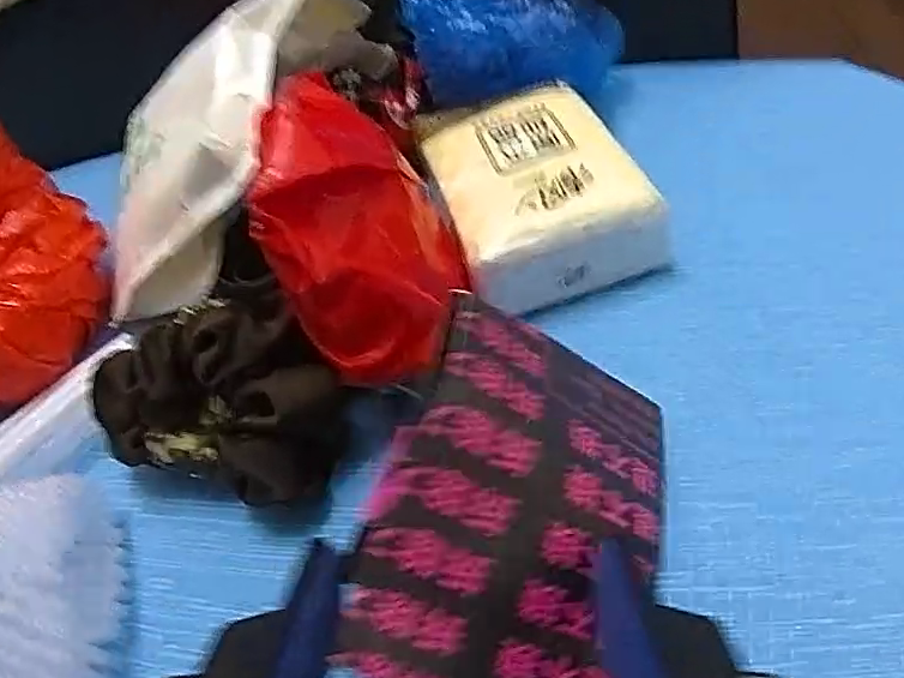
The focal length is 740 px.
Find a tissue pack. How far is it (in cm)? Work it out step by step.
Position in the image: (553, 195)
Endpoints: (453, 226), (635, 161)
Size in pixels = sqrt((635 - 453)^2 + (226 - 161)^2) = 193 px
Physical size: about 5.1 cm
Distance from the camera = focal length * physical size / size in pixels = 740 * 5.1 / 193 = 19.6 cm
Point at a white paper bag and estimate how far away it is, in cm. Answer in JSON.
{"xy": [205, 135], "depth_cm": 17.4}
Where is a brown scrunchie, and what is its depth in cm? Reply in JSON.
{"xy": [229, 411], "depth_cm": 16.0}
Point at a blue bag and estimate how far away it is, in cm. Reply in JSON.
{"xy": [505, 27], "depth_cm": 20.3}
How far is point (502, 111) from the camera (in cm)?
20.9
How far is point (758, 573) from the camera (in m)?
0.14
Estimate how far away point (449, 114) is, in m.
0.22
